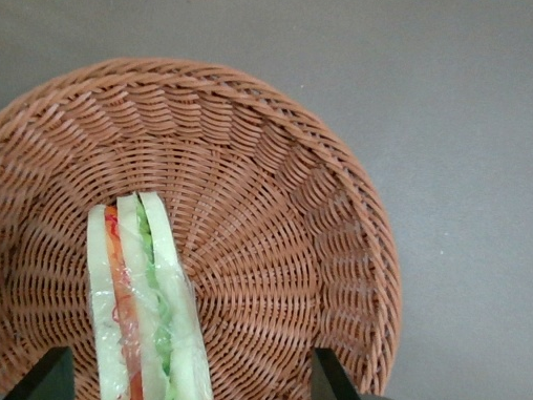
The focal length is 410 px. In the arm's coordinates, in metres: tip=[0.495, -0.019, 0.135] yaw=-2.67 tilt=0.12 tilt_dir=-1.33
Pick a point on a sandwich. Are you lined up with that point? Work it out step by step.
Sandwich: at (144, 331)
Where the gripper would land: (200, 320)
Gap right in the picture ≈ -0.027 m
Gap up in the picture ≈ 0.000 m
Picture right, in the arm's axes = (cos(yaw), sin(yaw)) = (cos(-2.67), sin(-2.67)) = (-0.891, -0.454)
Picture up, in the arm's axes = (-sin(yaw), cos(yaw)) = (0.454, -0.891)
Move = gap right × picture right + gap up × picture up = -0.027 × (-0.891, -0.454) + 0.000 × (0.454, -0.891) = (0.024, 0.012) m
Goal = tip + move = (0.495, -0.019) + (0.024, 0.012) = (0.519, -0.007) m
Distance to move = √(0.024² + 0.012²) = 0.027 m
Lined up (within 0.02 m)? 0.027 ≥ 0.02, so no
